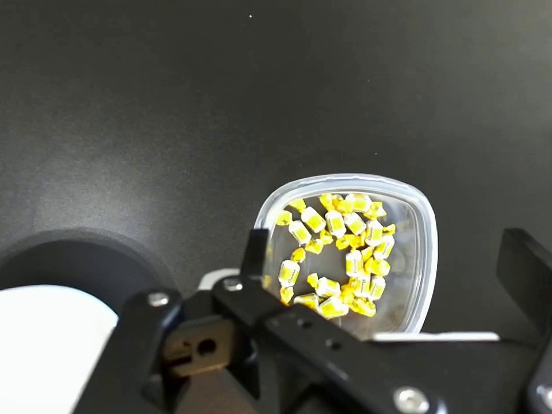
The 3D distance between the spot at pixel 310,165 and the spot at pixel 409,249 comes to 5.4 inches.
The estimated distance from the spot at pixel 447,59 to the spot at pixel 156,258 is 13.3 inches.
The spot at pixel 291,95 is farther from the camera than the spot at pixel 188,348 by 10.6 inches.
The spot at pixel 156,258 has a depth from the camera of 15.3 inches.
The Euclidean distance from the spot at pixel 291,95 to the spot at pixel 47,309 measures 10.7 inches.
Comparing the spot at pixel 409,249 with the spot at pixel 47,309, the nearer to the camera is the spot at pixel 47,309.
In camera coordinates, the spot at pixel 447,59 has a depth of 16.0 inches.
